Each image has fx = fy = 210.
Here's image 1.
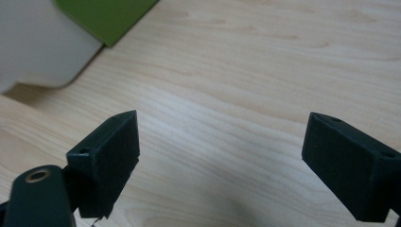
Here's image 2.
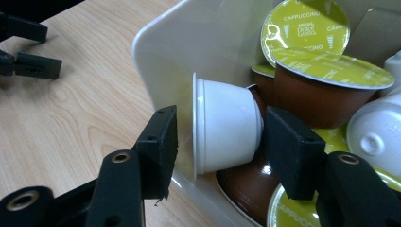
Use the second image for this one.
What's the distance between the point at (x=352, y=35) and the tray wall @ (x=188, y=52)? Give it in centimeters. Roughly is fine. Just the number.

11

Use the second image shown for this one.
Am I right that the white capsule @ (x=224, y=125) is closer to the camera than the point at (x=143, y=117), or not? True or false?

true

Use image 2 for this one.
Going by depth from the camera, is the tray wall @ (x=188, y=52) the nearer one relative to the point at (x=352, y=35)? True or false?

true

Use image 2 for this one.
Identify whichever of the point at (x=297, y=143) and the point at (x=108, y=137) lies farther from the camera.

point at (x=108, y=137)

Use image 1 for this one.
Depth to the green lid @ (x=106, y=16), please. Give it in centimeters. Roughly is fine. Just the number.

21

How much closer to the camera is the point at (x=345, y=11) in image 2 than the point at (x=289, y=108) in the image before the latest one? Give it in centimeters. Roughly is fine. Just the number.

5

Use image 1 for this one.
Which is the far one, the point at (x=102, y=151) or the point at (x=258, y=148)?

point at (x=258, y=148)

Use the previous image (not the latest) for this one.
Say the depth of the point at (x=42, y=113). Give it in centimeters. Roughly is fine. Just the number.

19

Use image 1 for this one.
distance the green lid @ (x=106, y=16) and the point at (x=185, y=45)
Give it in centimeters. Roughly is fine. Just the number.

8

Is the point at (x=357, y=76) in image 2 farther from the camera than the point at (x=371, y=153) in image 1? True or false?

true

